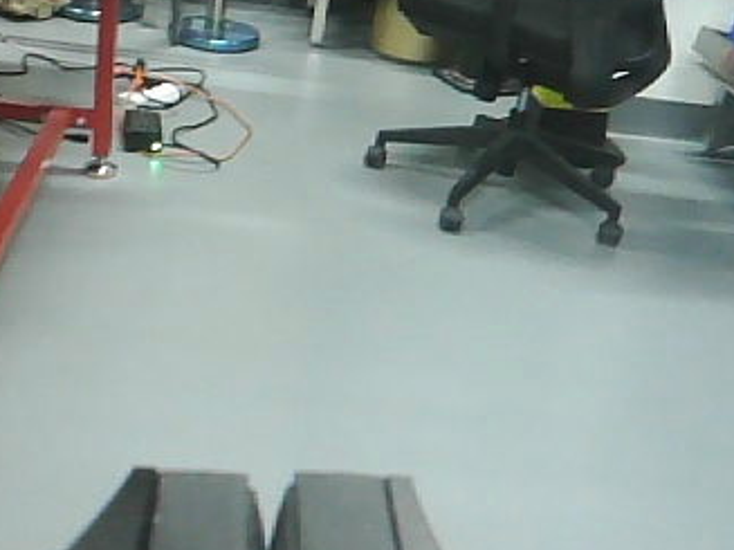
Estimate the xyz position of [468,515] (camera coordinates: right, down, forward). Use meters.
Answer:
(0.146, 0.345, 1.607)

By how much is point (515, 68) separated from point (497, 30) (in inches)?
6.63

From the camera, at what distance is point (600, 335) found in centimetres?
221.8

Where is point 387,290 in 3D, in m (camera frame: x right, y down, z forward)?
(0.043, 0.029, 2.232)

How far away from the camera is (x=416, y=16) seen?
101.25 inches

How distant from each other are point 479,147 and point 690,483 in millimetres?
1275

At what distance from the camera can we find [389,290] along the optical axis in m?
2.234

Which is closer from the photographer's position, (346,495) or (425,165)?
(346,495)

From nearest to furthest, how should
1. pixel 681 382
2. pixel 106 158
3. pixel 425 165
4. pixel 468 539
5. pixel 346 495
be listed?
pixel 346 495 < pixel 468 539 < pixel 681 382 < pixel 106 158 < pixel 425 165

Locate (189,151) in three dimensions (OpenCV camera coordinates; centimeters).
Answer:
(-44.1, -31.5, 275.8)

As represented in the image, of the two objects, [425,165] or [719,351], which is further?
[425,165]

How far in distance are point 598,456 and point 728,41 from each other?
1.679 metres

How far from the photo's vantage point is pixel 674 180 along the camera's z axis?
3.172m

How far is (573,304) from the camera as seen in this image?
2330 mm

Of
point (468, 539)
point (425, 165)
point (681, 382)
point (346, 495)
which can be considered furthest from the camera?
point (425, 165)

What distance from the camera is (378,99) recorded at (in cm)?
342.8

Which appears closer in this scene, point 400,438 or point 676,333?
point 400,438

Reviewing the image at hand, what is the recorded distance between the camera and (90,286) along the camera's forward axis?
2.027 m

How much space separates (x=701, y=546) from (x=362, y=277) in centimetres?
87.7

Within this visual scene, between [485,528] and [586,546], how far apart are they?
14.2 centimetres

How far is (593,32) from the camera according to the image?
7.955ft

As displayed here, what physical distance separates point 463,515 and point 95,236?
101.3 centimetres

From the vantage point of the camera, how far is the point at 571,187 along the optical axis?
2.709m
